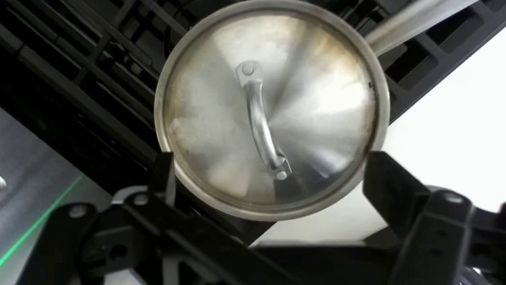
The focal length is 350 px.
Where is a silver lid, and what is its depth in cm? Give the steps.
Position in the image: (271, 101)
Edge pixels: (209, 204), (331, 13)
Apparent size = sqrt((331 - 209)^2 + (204 - 13)^2) = 227 px
Physical size: about 16.5 cm
Distance = focal length * physical size / apparent size = 350 * 16.5 / 227 = 25.4 cm
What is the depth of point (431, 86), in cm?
36.5
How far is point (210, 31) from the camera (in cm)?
25.9
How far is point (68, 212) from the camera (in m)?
0.106
